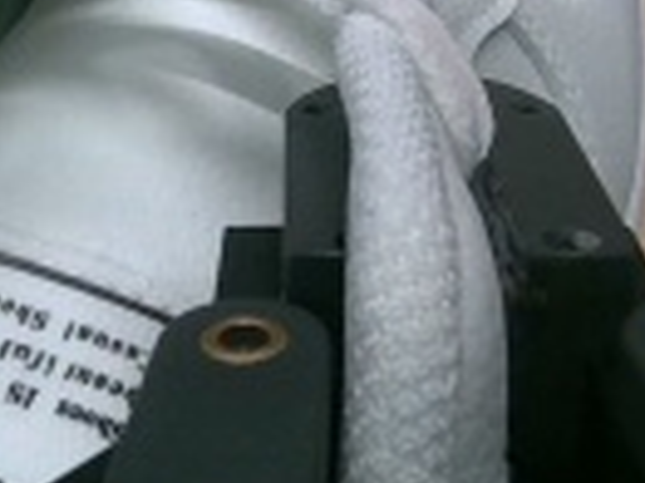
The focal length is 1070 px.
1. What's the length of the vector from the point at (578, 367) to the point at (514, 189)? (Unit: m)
roughly 0.016 m
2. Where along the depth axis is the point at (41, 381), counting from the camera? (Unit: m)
roughly 0.091 m
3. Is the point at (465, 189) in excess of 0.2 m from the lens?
nope
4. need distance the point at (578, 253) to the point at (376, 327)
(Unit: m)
roughly 0.016 m
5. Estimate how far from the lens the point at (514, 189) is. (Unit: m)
roughly 0.087 m
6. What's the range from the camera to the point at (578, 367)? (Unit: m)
roughly 0.079 m
